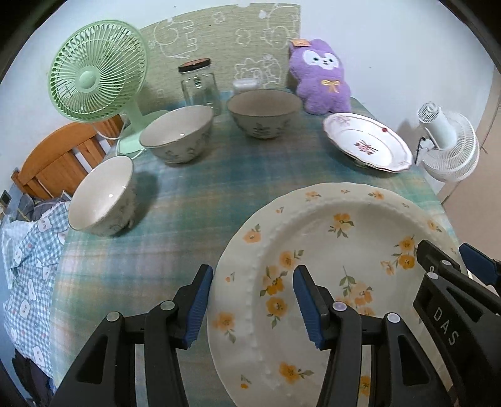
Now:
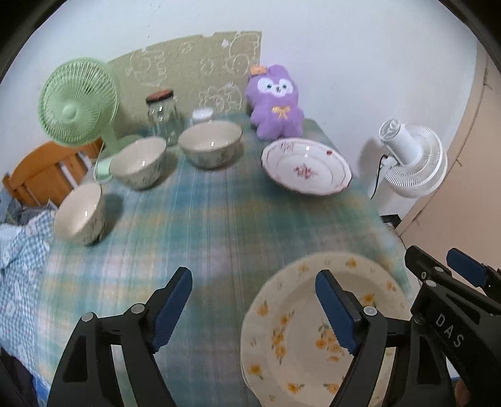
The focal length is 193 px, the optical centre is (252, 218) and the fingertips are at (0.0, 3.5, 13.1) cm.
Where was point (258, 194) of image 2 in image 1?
[327, 168]
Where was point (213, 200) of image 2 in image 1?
[276, 174]
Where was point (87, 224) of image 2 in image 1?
[114, 208]
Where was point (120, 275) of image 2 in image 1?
[163, 269]
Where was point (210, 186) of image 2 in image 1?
[268, 159]
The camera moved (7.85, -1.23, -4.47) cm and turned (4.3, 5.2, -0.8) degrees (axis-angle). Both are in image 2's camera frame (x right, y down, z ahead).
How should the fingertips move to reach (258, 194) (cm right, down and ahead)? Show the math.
Same point in image 1: (327, 168)
Lens distortion: too large to triangulate
Estimated depth: about 33.5 cm
Right of the camera = (x - centre x) * depth / focal length = (258 - 252) * 33.5 / 193 = 1.0 cm
Down from the camera = (y - centre y) * depth / focal length = (194 - 218) * 33.5 / 193 = -4.2 cm
Offset = (right, down, depth) - fingertips = (1.0, -4.2, 33.5) - (0.0, 3.5, 13.1) = (1.0, -7.7, 20.4) cm
Between the fingers? no
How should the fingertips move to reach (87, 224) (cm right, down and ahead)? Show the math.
Same point in image 1: (114, 208)
Lens distortion: too large to triangulate
Estimated depth: about 21.3 cm
Right of the camera: about -25.1 cm
Down from the camera: about 0.9 cm
Offset = (right, down, depth) - fingertips = (-25.1, 0.9, 21.3) - (0.0, 3.5, 13.1) = (-25.1, -2.6, 8.2) cm
Between the fingers? no
